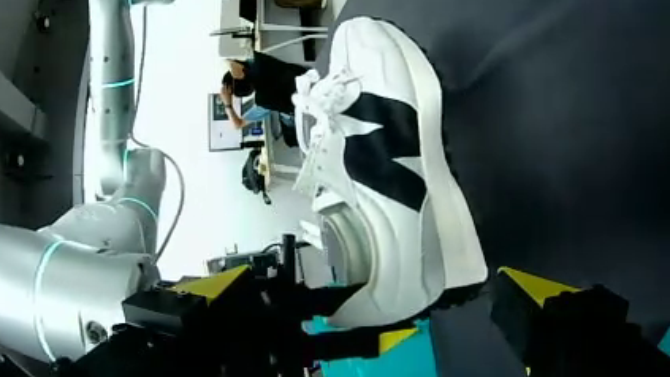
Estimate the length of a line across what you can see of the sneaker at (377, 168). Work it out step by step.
Real size ~ 12.0 cm
Opposite edges: (298, 189), (444, 152)
Apparent size = sqrt((444 - 298)**2 + (189 - 152)**2) = 151 px
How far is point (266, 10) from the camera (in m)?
3.38
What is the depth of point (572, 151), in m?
0.27
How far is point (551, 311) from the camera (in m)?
0.06
